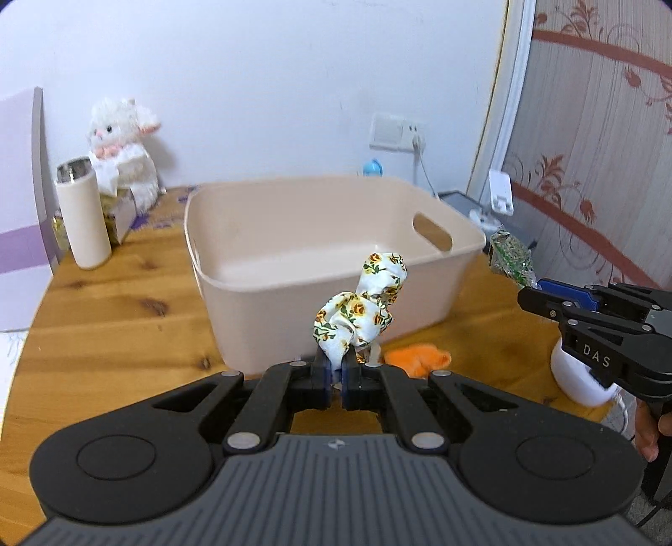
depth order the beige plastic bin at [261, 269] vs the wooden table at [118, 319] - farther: the beige plastic bin
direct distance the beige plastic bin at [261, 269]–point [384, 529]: 0.384 metres
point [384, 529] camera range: 0.036 metres
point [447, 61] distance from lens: 0.657 metres
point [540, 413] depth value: 0.061 metres
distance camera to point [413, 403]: 0.076 metres
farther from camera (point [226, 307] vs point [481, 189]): point [481, 189]
